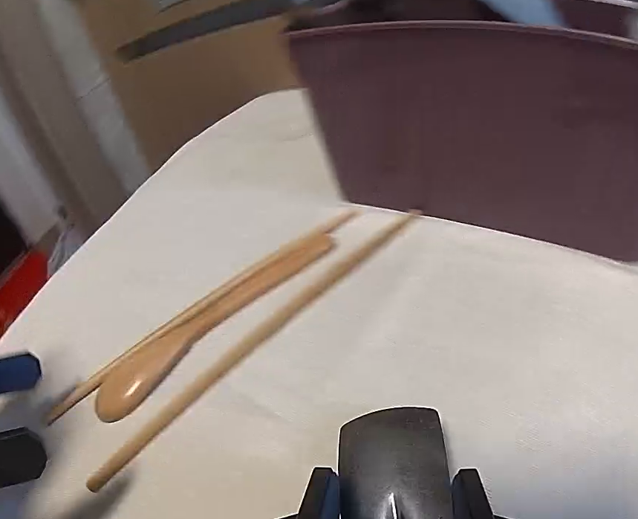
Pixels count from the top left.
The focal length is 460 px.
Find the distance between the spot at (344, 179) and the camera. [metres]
0.269 m.

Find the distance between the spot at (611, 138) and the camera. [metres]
0.151 m.

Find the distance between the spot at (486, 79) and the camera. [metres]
0.169 m.

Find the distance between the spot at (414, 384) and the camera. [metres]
0.177 m.

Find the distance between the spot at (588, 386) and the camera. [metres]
0.150 m.

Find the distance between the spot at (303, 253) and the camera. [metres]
0.264 m.

